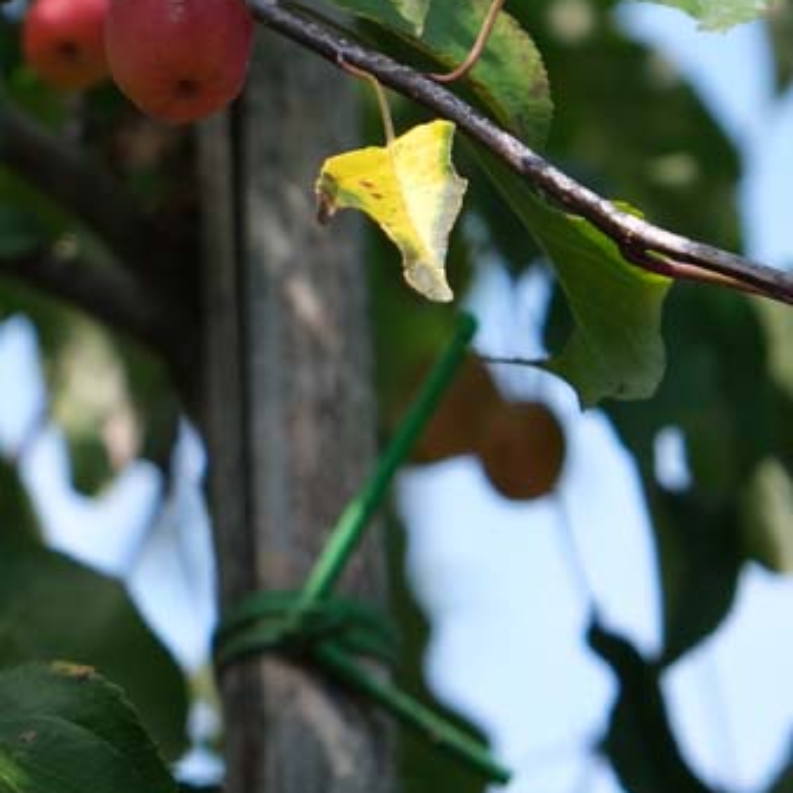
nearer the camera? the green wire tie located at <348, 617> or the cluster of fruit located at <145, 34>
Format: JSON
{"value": "cluster of fruit"}
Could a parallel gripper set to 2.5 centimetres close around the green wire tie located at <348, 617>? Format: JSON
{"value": false}
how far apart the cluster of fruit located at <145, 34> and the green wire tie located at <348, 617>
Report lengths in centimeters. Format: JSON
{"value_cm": 14.0}
